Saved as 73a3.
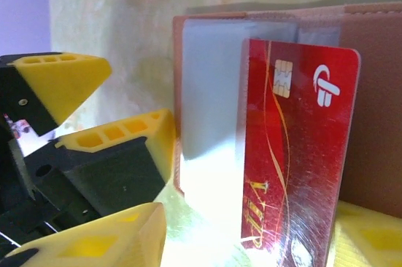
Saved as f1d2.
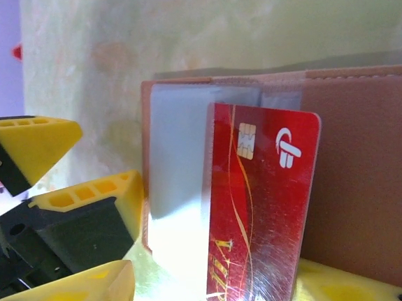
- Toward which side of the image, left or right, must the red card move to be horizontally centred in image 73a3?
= left
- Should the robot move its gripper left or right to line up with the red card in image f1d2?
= right
